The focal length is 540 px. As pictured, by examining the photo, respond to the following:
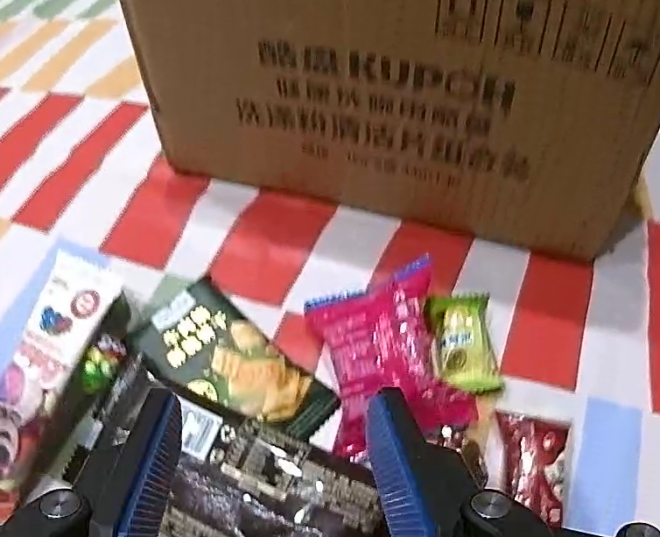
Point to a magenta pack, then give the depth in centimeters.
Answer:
[381,346], 19.4 centimeters

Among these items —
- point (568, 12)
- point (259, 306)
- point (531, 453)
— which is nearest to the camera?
point (568, 12)

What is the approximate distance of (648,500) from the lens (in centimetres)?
18.2

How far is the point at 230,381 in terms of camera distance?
20.8 centimetres

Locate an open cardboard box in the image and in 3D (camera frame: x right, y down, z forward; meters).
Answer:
(398,74), at (0.027, -0.074, 0.198)

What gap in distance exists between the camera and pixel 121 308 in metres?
0.228

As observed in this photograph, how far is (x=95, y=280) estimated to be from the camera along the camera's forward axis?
0.692 feet

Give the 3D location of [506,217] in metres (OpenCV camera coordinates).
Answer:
(0.082, -0.023, 0.242)

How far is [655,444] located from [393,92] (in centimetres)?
18.6

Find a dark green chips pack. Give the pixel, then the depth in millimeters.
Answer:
[241, 363], 213 millimeters

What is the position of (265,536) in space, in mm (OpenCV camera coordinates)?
(-20, 91, 167)

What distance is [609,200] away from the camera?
21.1 cm

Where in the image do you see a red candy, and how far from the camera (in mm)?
(534, 464), 179 mm

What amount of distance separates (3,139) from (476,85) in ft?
1.041

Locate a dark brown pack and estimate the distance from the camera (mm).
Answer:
(276, 504), 172 mm

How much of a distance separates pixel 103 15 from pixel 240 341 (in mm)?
379

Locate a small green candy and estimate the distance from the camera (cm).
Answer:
[459, 342], 21.5 cm

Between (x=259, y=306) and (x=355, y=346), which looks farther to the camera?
(x=259, y=306)

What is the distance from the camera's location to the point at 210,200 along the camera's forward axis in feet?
0.920

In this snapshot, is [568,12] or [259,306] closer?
[568,12]

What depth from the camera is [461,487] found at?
0.287 ft

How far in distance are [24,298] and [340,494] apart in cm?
18.6

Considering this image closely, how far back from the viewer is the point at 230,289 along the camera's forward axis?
24.8 centimetres
